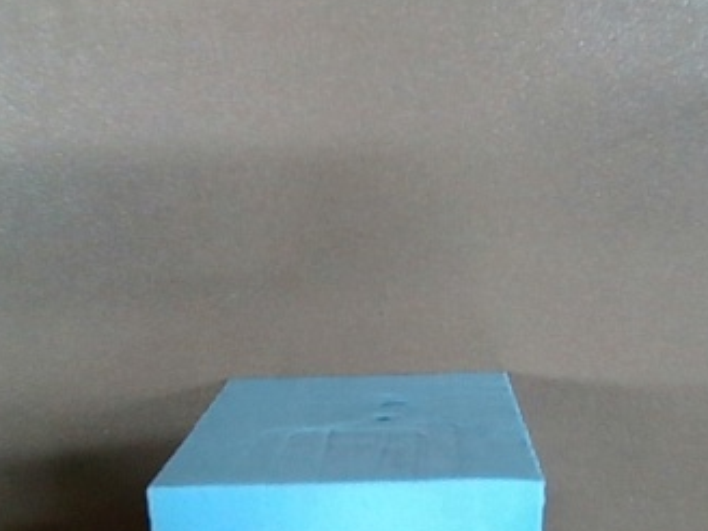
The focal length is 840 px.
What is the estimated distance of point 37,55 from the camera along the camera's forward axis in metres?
0.178

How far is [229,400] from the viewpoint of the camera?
17.1 cm

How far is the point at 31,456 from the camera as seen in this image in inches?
7.66

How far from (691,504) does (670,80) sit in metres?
0.093

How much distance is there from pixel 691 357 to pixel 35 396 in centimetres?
14.5

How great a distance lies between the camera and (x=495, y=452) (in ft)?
0.447

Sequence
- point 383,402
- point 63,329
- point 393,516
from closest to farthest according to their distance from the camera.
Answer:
point 393,516 → point 383,402 → point 63,329

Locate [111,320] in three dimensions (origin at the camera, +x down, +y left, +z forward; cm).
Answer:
(1.2, 5.3, 18.7)

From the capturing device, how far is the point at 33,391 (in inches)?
7.54

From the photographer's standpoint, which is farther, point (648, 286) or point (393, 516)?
point (648, 286)

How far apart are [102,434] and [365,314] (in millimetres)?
66

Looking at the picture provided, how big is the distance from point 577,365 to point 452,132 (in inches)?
2.24

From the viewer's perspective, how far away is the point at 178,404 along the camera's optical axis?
0.619ft

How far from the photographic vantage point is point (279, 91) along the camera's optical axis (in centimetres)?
17.4

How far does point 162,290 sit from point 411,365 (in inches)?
2.21

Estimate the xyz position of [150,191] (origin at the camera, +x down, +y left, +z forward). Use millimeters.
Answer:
(-16, 43, 180)

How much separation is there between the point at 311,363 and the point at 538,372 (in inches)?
1.95

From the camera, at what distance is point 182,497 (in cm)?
12.8

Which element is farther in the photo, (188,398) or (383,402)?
(188,398)

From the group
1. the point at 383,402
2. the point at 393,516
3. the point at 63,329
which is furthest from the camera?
the point at 63,329

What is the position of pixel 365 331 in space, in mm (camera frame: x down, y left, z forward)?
(14, -3, 181)

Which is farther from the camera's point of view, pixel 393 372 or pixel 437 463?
pixel 393 372

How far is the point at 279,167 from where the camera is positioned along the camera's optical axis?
0.580ft
